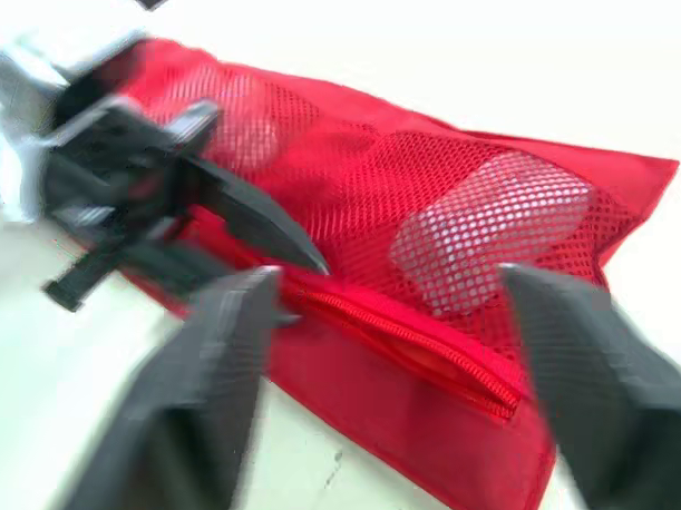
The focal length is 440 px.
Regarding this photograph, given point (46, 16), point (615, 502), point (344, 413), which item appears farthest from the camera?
point (344, 413)

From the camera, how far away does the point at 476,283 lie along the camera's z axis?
0.17m

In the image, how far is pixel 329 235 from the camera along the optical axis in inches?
7.71

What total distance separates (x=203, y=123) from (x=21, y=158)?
2.70 inches

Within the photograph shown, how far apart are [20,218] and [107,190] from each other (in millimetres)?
42

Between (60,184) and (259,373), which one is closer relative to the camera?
(259,373)

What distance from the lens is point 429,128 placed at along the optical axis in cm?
22.4

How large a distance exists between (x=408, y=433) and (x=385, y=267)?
0.219 ft

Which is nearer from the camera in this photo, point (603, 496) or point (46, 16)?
point (603, 496)

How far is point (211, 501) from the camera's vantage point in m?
0.07

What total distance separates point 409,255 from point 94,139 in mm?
129

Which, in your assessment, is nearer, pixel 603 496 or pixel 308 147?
pixel 603 496

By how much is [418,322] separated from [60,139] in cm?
14.7

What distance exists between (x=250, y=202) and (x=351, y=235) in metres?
0.05

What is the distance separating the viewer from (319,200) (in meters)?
0.21

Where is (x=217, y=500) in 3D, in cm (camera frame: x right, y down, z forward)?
(-1.9, 3.9, 6.8)

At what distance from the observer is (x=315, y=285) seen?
18.6 centimetres

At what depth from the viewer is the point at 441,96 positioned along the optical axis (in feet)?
0.95

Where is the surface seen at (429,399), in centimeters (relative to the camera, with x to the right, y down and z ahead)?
(3.5, 5.7, 17.2)

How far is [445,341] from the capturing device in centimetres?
16.2

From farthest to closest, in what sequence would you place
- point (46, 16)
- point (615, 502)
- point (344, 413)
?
point (344, 413) → point (46, 16) → point (615, 502)

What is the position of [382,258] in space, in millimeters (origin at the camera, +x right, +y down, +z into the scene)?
(18, 2, 186)

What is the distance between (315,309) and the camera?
0.619 feet
